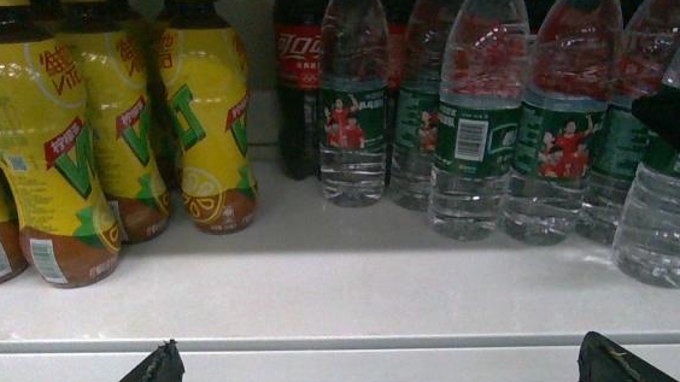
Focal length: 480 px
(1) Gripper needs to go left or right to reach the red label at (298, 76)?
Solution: Left
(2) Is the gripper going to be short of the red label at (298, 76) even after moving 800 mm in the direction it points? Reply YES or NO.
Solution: NO
